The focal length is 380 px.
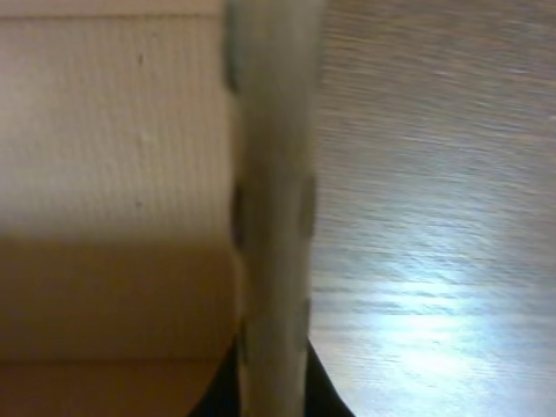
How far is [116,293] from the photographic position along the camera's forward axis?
150mm

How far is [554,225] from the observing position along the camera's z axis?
0.495ft

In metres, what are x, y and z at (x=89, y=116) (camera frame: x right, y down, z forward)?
(-0.061, -0.030, 0.121)

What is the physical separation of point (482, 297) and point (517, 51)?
10.0cm

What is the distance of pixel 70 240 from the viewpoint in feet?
0.459

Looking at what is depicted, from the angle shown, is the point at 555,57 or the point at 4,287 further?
the point at 4,287

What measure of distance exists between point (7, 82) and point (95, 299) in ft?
0.275

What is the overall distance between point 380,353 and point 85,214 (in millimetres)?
141

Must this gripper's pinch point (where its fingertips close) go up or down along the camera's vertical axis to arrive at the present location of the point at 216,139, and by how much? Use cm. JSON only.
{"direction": "up", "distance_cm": 5.7}

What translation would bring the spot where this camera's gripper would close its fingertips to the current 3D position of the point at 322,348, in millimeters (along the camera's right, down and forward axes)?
(22, 30, 78)

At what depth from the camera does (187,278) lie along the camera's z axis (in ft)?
0.489

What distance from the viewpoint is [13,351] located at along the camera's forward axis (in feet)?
0.514

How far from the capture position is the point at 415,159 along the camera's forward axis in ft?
0.449

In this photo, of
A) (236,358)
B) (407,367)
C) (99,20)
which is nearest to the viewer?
(236,358)

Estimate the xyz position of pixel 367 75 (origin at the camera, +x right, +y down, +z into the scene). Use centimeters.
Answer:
(3.0, -4.4, 12.4)

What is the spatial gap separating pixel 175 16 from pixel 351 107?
62 millimetres

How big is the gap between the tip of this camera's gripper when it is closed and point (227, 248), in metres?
0.056

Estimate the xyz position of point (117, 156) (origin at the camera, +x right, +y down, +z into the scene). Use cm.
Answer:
(-5.5, -1.8, 12.7)

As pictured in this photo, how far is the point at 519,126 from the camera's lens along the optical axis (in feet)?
0.438

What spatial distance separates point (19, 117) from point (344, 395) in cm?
18.2

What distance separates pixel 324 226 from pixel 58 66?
0.105 metres

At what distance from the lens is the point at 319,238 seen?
149 millimetres

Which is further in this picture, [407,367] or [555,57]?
[407,367]

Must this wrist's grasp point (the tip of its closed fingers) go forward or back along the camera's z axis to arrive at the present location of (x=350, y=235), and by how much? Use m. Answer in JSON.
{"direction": "forward", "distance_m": 0.054}

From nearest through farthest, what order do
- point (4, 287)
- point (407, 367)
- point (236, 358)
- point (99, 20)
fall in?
1. point (236, 358)
2. point (99, 20)
3. point (4, 287)
4. point (407, 367)

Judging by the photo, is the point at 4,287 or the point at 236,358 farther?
the point at 4,287

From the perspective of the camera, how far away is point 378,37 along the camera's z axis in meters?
0.120
